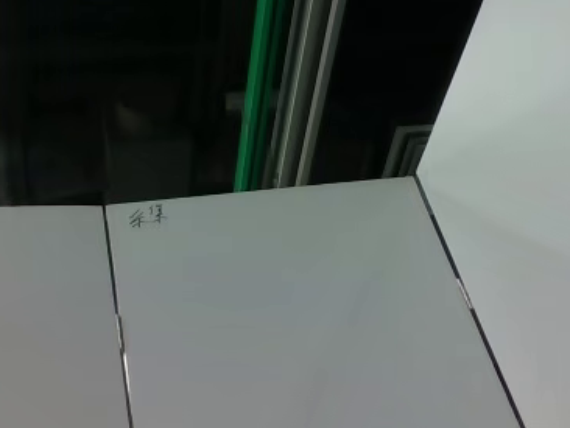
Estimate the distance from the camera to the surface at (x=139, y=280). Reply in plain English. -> 1.097 metres, roughly.
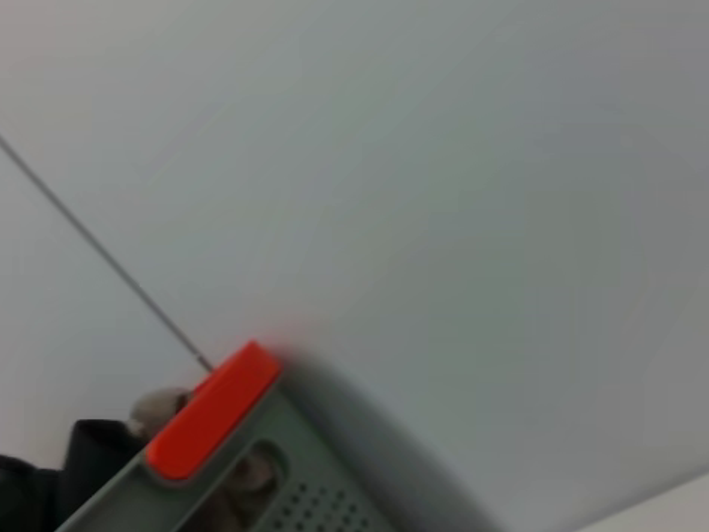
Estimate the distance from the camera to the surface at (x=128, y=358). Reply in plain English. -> 0.611 metres, roughly.
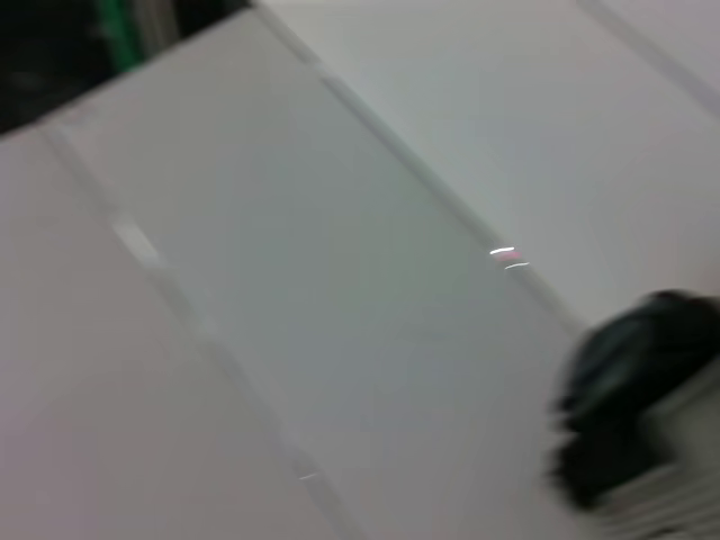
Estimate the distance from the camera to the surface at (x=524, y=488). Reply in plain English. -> 0.893 metres, roughly.
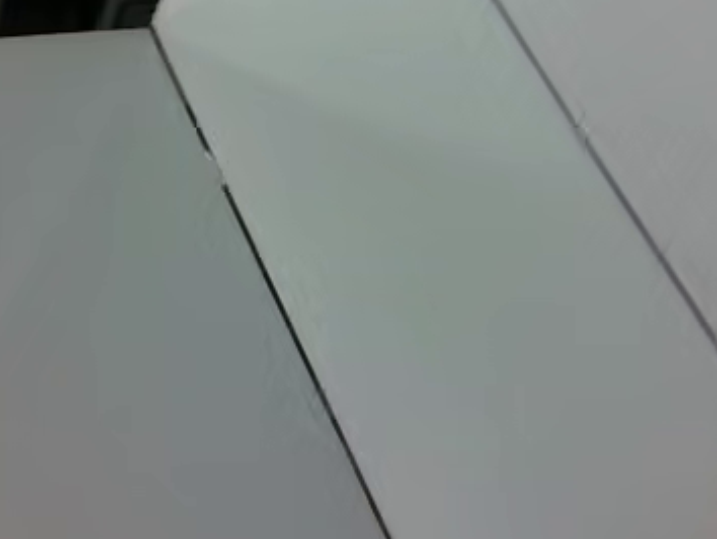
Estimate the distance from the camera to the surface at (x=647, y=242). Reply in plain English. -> 0.750 metres, roughly.
